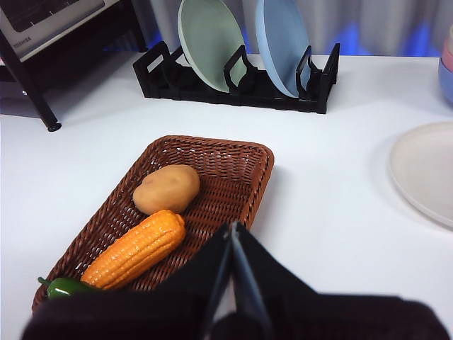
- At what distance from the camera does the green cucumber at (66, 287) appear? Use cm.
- Approximately 32.5 centimetres.
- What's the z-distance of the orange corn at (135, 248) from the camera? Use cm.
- Approximately 35.9 centimetres.
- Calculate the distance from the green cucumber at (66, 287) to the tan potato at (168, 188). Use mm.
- Approximately 150 millimetres.
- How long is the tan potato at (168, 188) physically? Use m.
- Approximately 0.085 metres.
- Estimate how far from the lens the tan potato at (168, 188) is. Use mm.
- Approximately 401 millimetres.
